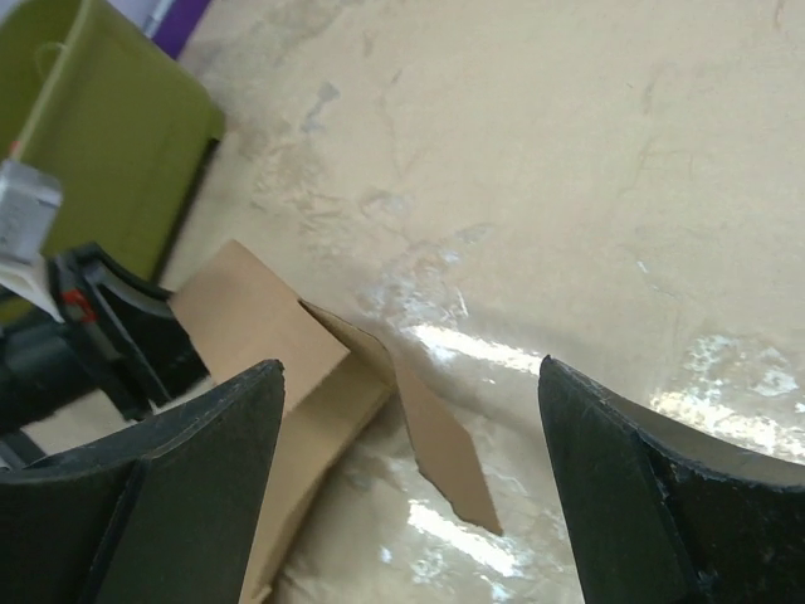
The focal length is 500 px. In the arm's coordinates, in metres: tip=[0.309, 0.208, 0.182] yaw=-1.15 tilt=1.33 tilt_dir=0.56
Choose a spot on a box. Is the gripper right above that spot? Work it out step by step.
Box: pixel (242, 315)
Spot straight below the gripper: (559, 442)
Offset right in the image ≈ -0.127 m
Offset up in the image ≈ 0.060 m
Image right, in the arm's axes = (cos(yaw), sin(yaw)) = (cos(-1.15), sin(-1.15)) = (0.408, -0.913)
Image up, in the arm's axes = (-sin(yaw), cos(yaw)) = (0.913, 0.408)
Move = offset right × image right + offset up × image up = -0.127 × (0.408, -0.913) + 0.060 × (0.913, 0.408) = (0.003, 0.140) m
Goal = tip + move = (0.309, 0.208) + (0.003, 0.140) = (0.312, 0.348) m
Length of the move = √(0.003² + 0.140²) = 0.140 m
Lined up (within 0.02 m)? 0.140 ≥ 0.02, so no
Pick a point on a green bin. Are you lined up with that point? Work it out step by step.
Green bin: pixel (105, 113)
Spot straight below the gripper: (559, 442)
Offset right in the image ≈ -0.335 m
Offset up in the image ≈ 0.299 m
Image right, in the arm's axes = (cos(yaw), sin(yaw)) = (cos(-1.15), sin(-1.15)) = (0.408, -0.913)
Image up, in the arm's axes = (-sin(yaw), cos(yaw)) = (0.913, 0.408)
Move = offset right × image right + offset up × image up = -0.335 × (0.408, -0.913) + 0.299 × (0.913, 0.408) = (0.136, 0.428) m
Goal = tip + move = (0.309, 0.208) + (0.136, 0.428) = (0.445, 0.636) m
Length of the move = √(0.136² + 0.428²) = 0.449 m
Lined up (within 0.02 m)? 0.449 ≥ 0.02, so no
